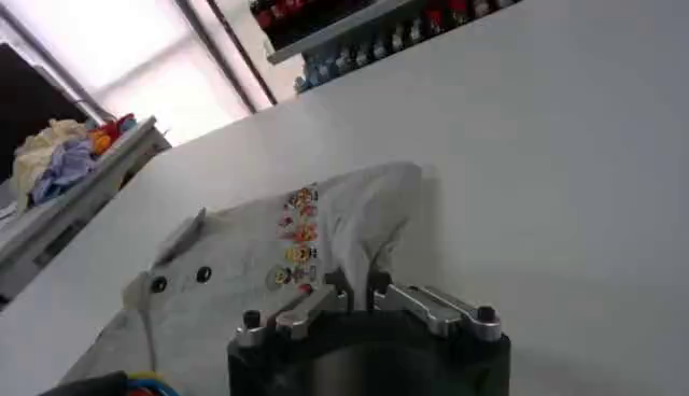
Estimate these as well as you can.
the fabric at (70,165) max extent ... 21 centimetres
